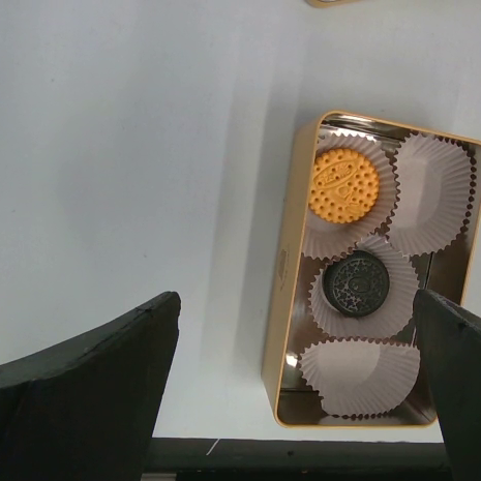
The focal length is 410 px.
> Imagine arms parked at each side of the frame. Which arm, left or right, would need to stretch more to reach the black cookie at (355, 281)? Return JSON.
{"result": "left"}
> In a y-up frame laid over the photo, is the y component of the offset vector from the black cookie at (355, 281) toward the orange cookie at (346, 181) positive or negative? Return JSON.
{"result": "positive"}
